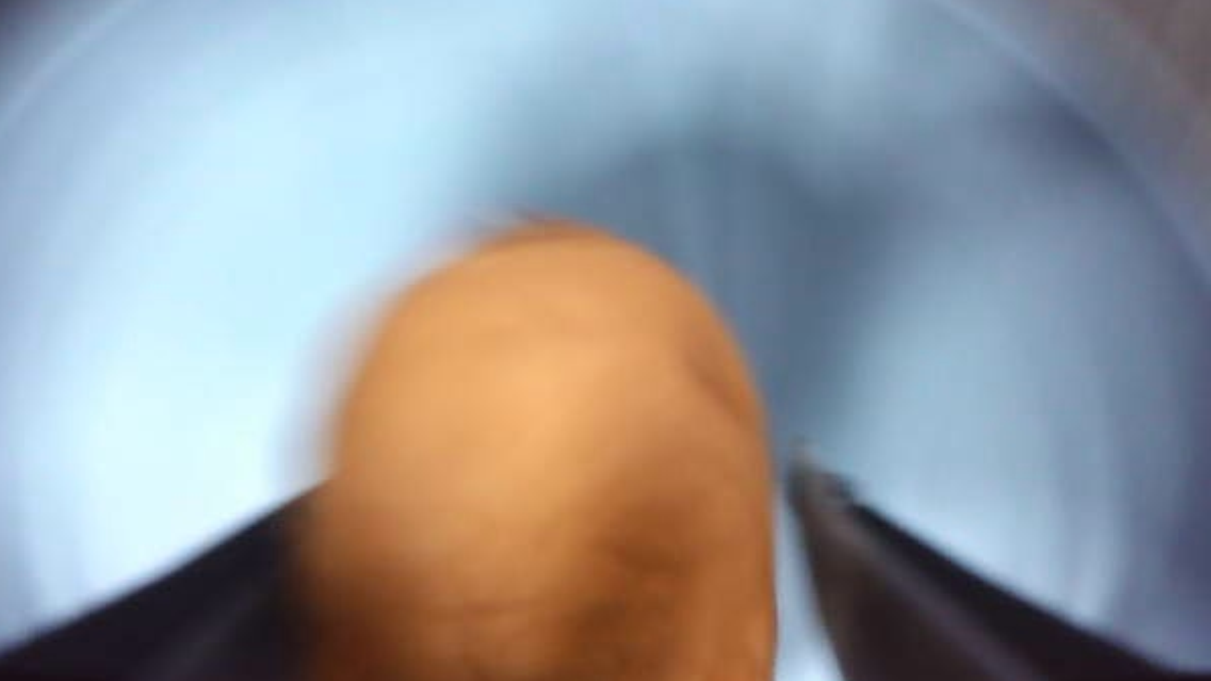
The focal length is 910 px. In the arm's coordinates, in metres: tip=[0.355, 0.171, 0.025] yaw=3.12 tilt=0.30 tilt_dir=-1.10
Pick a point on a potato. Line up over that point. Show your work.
Potato: at (541, 399)
Where the gripper would land: (576, 491)
Offset right in the image ~ 0.001 m
Offset up in the image ~ 0.021 m
Image right, in the arm's axes = (cos(yaw), sin(yaw)) = (cos(3.12), sin(3.12)) = (-1.000, 0.022)
Image up, in the arm's axes = (-sin(yaw), cos(yaw)) = (-0.022, -1.000)
Move = offset right * image right + offset up * image up = 0.001 * (-1.000, 0.022) + 0.021 * (-0.022, -1.000) = (-0.001, -0.021) m
New position = tip + move = (0.355, 0.171) + (-0.001, -0.021) = (0.354, 0.150) m
Length of the move = sqrt((-0.001)**2 + (-0.021)**2) = 0.021 m
Already lined up (within 0.02 m)? 0.021 >= 0.02, so no
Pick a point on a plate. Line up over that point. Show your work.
Plate: at (155, 135)
Where the gripper would land: (576, 491)
Offset right in the image ~ -0.059 m
Offset up in the image ~ 0.050 m
Image right, in the arm's axes = (cos(yaw), sin(yaw)) = (cos(3.12), sin(3.12)) = (-1.000, 0.022)
Image up, in the arm's axes = (-sin(yaw), cos(yaw)) = (-0.022, -1.000)
Move = offset right * image right + offset up * image up = -0.059 * (-1.000, 0.022) + 0.050 * (-0.022, -1.000) = (0.058, -0.051) m
New position = tip + move = (0.355, 0.171) + (0.058, -0.051) = (0.413, 0.120) m
Length of the move = sqrt(0.058**2 + (-0.051)**2) = 0.077 m
Already lined up (within 0.02 m)? 0.077 >= 0.02, so no
